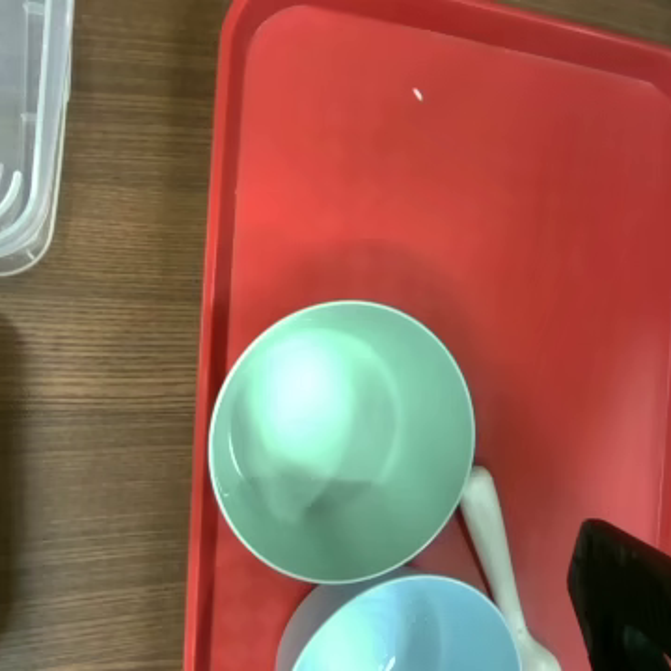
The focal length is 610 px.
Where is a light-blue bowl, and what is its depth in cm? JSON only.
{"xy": [412, 621], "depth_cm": 29.4}
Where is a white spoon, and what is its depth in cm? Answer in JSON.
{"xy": [481, 506], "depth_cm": 31.4}
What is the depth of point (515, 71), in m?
0.325
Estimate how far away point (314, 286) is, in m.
0.297
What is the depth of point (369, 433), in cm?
30.1
